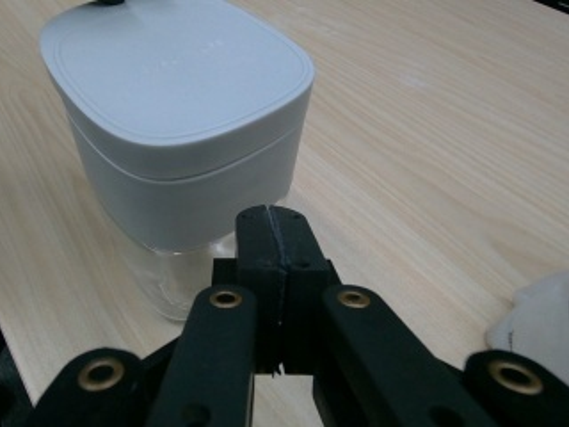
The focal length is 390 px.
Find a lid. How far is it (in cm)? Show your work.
Position in the image: (173, 68)
Edge pixels: (61, 88), (306, 88)
Size in the image = 306 - 61 = 245 px
Physical size ≈ 7.0 cm
Distance from the camera = focal length × physical size / size in the image = 390 × 7.0 / 245 = 11.1 cm
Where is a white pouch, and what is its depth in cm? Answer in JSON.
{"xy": [555, 328], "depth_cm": 14.4}
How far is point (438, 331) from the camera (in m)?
0.190
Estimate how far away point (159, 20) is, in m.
0.133
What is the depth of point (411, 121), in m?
0.290
